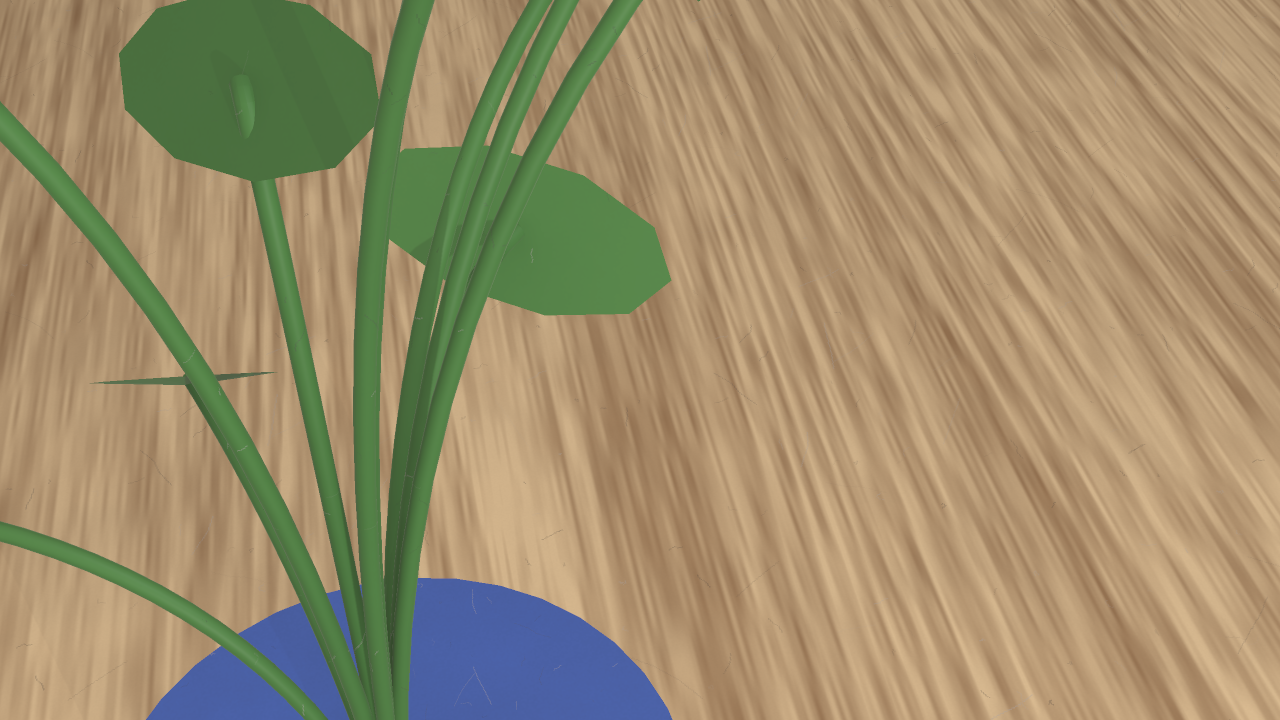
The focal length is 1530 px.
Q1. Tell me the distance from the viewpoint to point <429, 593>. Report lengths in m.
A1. 0.412 m

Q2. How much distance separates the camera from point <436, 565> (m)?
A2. 0.585 m

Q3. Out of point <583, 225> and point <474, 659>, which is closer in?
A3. point <583, 225>

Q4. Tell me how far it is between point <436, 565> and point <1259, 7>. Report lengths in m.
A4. 0.608 m

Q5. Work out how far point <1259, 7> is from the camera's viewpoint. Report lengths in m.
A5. 0.893 m

